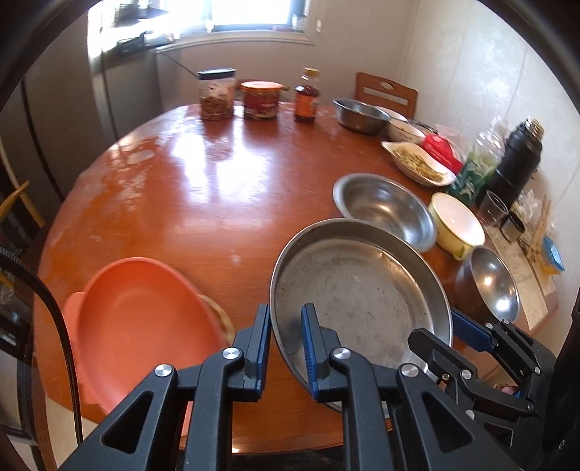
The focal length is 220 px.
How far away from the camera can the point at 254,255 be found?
24.4 cm

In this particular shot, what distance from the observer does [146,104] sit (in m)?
0.800

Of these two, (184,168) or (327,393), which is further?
(184,168)

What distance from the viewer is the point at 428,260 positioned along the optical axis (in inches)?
10.59

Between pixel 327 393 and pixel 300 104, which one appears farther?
pixel 300 104

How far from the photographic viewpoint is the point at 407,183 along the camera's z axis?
38.6cm

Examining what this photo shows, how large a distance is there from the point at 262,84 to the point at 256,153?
0.819 ft

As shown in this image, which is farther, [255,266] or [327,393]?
[255,266]

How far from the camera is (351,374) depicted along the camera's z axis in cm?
6.6

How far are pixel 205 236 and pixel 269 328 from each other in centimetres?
18.2

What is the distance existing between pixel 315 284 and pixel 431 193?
396 millimetres

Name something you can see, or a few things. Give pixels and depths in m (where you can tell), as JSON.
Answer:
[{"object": "red tub", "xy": [261, 99], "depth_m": 0.442}, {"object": "sauce bottle", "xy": [307, 96], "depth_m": 0.446}, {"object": "cream bowl", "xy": [456, 221], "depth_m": 0.307}, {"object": "small shiny steel bowl", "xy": [489, 283]}, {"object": "round wooden table", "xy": [203, 188], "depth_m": 0.305}, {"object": "black flask", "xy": [518, 159]}]

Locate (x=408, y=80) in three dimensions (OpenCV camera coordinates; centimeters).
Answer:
(78.0, -111.1, 94.7)

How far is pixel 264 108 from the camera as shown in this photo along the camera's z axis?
46.1 cm

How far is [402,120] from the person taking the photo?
0.513m

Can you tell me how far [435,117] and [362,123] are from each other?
2.732 feet

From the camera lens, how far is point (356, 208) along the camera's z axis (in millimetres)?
298

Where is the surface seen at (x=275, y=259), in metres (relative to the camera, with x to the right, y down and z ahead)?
(-0.014, 0.008, 0.244)
